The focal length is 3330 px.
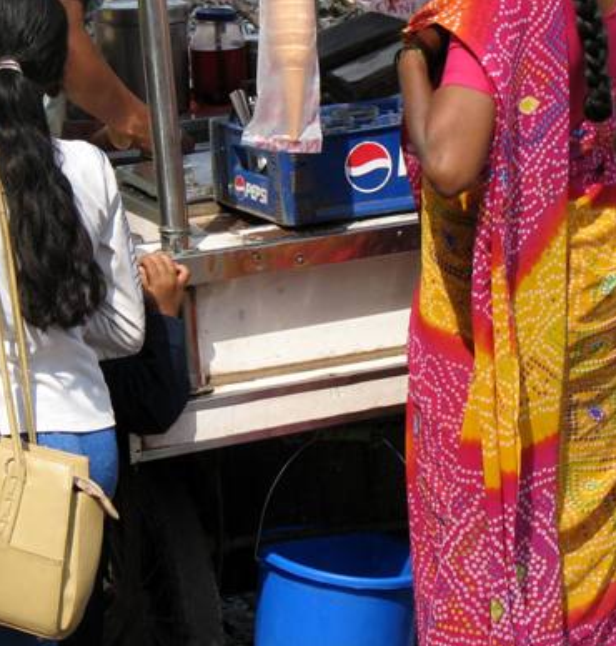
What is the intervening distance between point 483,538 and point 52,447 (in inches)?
27.7

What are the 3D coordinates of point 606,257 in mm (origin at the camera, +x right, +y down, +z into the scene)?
(465, -102, 5185)

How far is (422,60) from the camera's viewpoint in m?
4.92

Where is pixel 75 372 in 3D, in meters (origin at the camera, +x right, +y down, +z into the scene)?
(-0.34, 0.07, 4.87)

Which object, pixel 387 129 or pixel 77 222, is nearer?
pixel 77 222

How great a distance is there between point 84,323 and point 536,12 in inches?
31.3

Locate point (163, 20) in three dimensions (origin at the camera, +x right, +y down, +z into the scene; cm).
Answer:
(-23, -48, 526)

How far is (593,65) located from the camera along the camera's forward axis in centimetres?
493

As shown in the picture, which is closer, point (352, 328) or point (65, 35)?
point (65, 35)

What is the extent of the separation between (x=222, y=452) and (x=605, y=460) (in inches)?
54.1

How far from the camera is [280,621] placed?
5.82m

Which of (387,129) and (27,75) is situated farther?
(387,129)

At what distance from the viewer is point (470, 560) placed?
5105 millimetres

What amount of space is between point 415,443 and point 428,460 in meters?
0.08

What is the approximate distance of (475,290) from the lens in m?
4.93

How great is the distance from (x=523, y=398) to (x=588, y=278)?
257mm

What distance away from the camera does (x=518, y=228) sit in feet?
16.1

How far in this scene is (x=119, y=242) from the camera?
4.89 metres

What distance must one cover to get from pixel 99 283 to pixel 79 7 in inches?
46.2

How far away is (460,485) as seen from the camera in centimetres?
508

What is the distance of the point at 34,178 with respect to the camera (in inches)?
183
